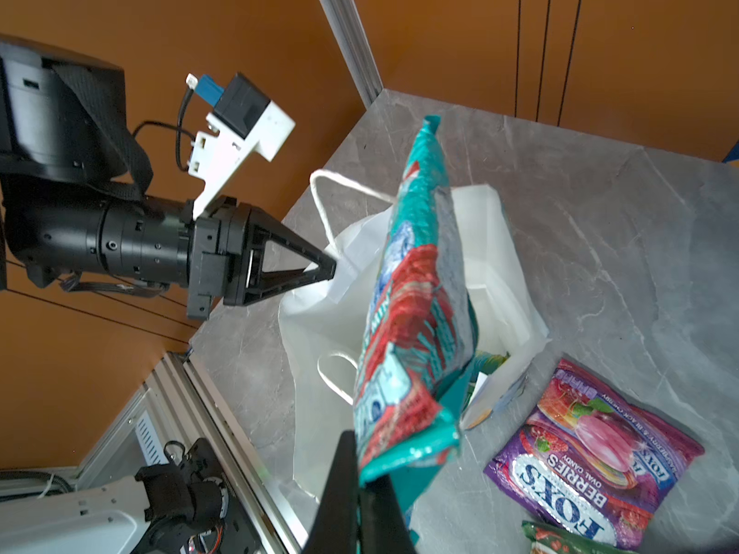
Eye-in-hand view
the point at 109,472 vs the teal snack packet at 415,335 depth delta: 52cm
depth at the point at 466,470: 40cm
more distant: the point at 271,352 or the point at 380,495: the point at 271,352
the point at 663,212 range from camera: 42cm
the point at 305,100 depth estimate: 63cm
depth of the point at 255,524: 46cm
